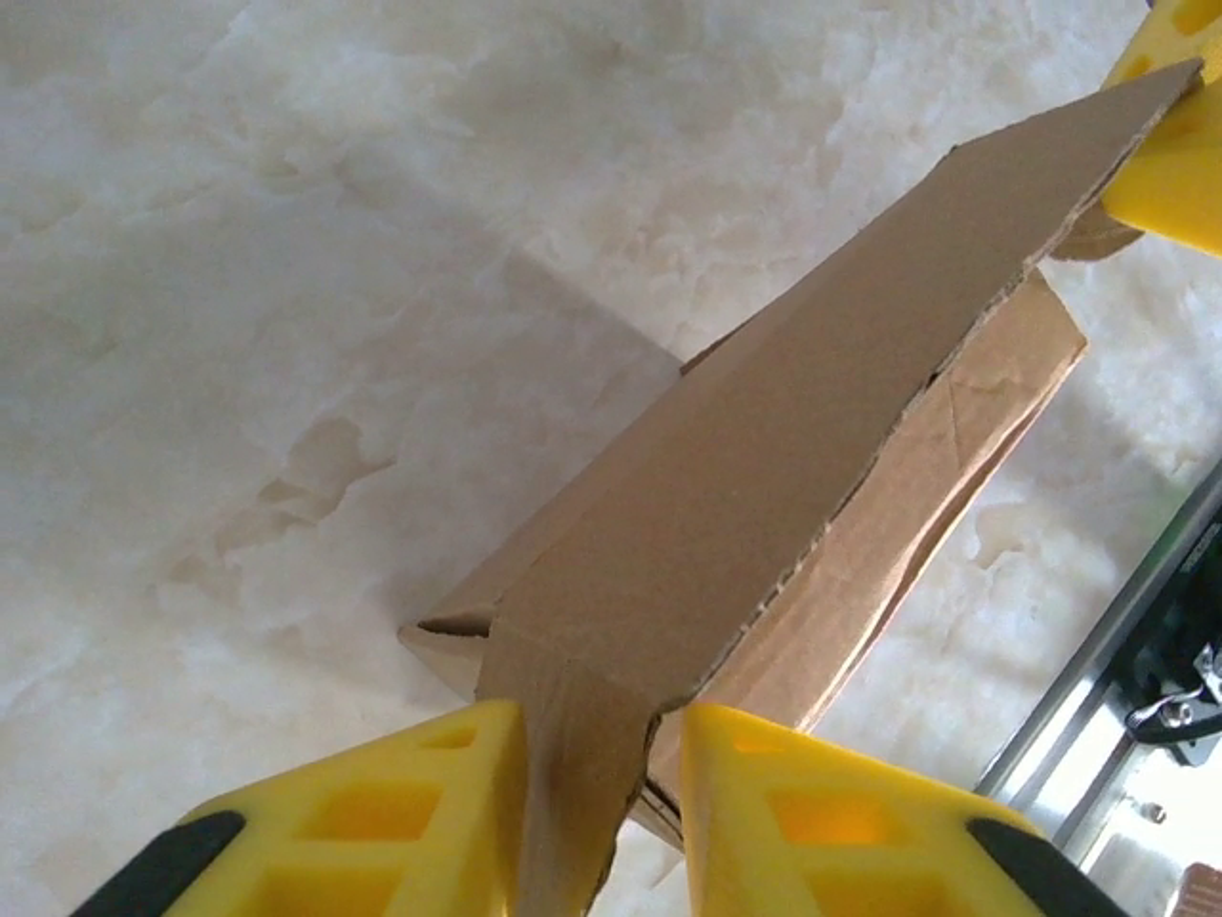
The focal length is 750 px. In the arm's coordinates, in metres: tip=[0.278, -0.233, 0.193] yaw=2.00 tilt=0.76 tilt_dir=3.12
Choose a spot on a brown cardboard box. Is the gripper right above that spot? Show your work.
Brown cardboard box: pixel (736, 549)
Spot straight below the gripper: (604, 739)
Offset right in the image ≈ 0.014 m
Offset up in the image ≈ 0.024 m
Image right, in the arm's axes = (cos(yaw), sin(yaw)) = (cos(2.00), sin(2.00)) = (-0.416, 0.909)
Image up, in the arm's axes = (-sin(yaw), cos(yaw)) = (-0.909, -0.416)
Move = offset right * image right + offset up * image up = 0.014 * (-0.416, 0.909) + 0.024 * (-0.909, -0.416) = (-0.028, 0.003) m
New position = tip + move = (0.278, -0.233) + (-0.028, 0.003) = (0.250, -0.230) m
Length of the move = sqrt((-0.028)^2 + 0.003^2) = 0.028 m
Lined up (within 0.02 m)? 0.028 >= 0.02, so no
